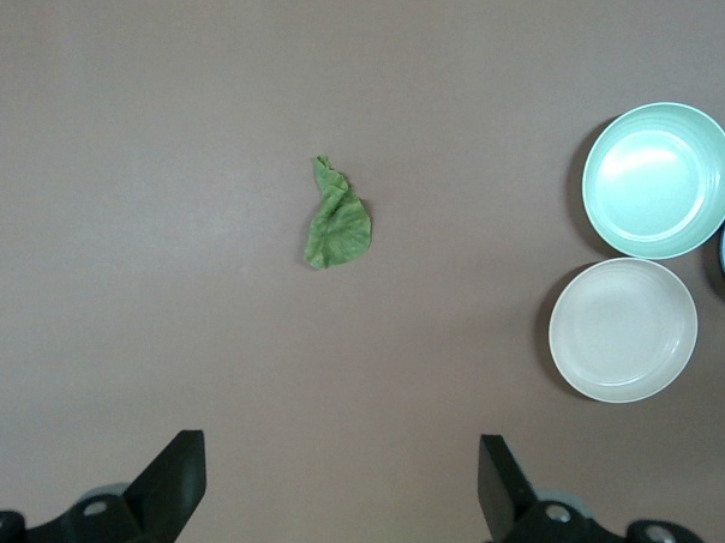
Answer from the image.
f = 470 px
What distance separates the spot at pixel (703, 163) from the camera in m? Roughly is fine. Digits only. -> 0.59
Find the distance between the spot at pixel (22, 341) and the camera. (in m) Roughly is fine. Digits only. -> 0.66
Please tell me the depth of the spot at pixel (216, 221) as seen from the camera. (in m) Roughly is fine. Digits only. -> 0.63
